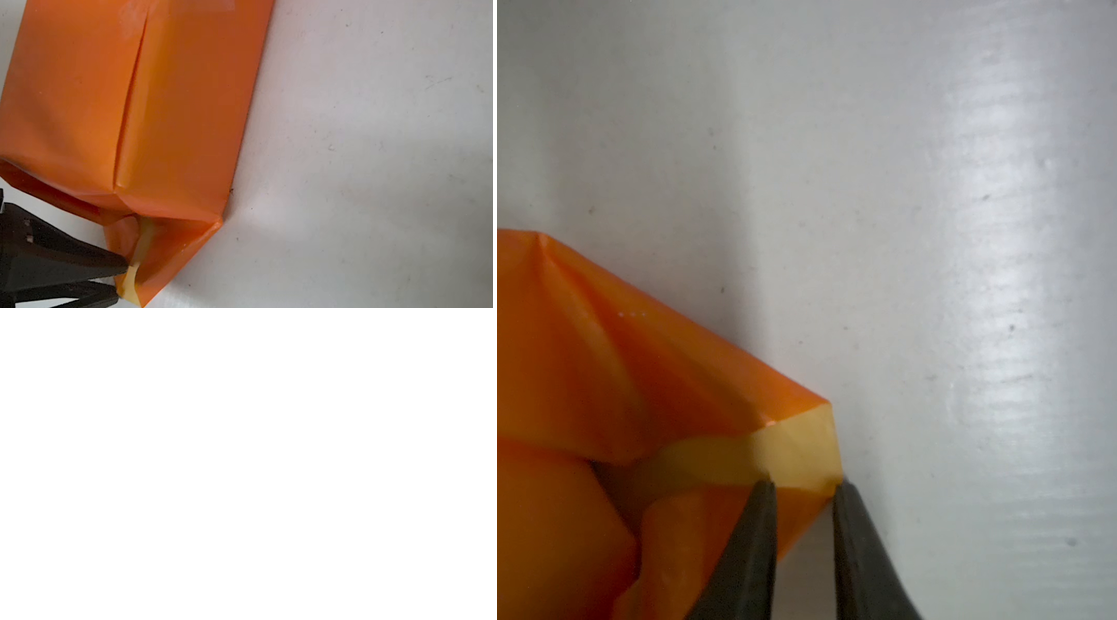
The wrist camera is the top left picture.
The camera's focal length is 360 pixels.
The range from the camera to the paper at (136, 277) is 8.7 in.
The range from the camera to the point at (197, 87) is 6.9 in.
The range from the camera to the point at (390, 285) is 6.1 in.
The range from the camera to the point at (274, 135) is 8.0 in.
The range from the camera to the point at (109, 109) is 6.2 in.
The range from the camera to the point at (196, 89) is 6.8 in.
